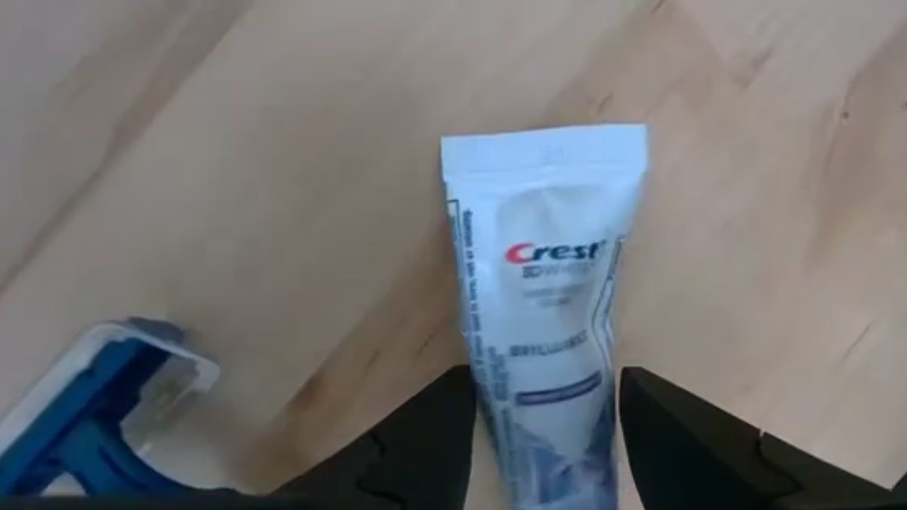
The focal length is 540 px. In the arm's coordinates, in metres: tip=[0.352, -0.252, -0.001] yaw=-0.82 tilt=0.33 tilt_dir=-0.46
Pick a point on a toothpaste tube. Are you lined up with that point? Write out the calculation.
Toothpaste tube: pixel (541, 314)
Going straight down, the gripper lands at: (550, 395)
Error right in the image ≈ -0.005 m
Error up in the image ≈ 0.020 m
Image right, in the arm's axes = (cos(yaw), sin(yaw)) = (cos(-0.82), sin(-0.82)) = (0.682, -0.731)
Image up, in the arm's axes = (-sin(yaw), cos(yaw)) = (0.731, 0.682)
Move = error right · image right + error up · image up = -0.005 · (0.682, -0.731) + 0.020 · (0.731, 0.682) = (0.011, 0.017) m
Goal = tip + move = (0.352, -0.252) + (0.011, 0.017) = (0.363, -0.235) m
Distance to move = √(0.011² + 0.017²) = 0.02025 m
Lined up (within 0.02 m)? 0.02025 ≥ 0.02, so no
